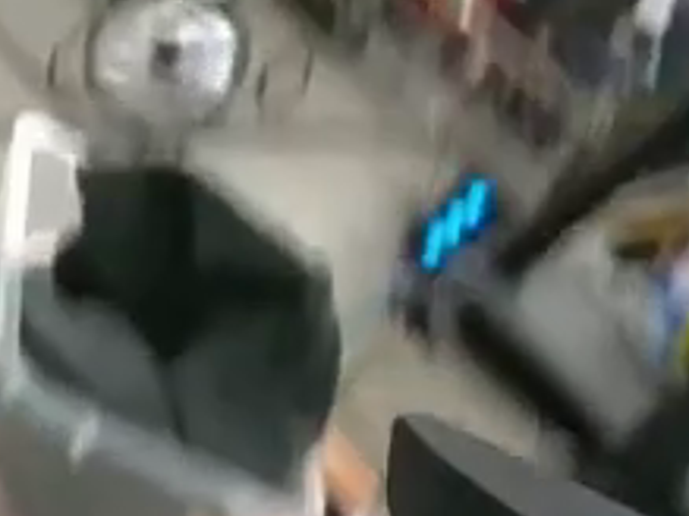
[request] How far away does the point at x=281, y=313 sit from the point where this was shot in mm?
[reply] 496 mm
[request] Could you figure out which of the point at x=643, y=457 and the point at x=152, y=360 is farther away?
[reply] the point at x=643, y=457
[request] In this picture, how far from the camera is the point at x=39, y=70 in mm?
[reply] 3390 mm
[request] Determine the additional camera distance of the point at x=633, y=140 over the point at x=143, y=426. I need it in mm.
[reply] 578 mm
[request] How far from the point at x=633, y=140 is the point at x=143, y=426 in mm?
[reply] 702 mm
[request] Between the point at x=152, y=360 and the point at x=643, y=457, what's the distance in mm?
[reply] 338 mm
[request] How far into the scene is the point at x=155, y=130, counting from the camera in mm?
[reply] 3409 mm
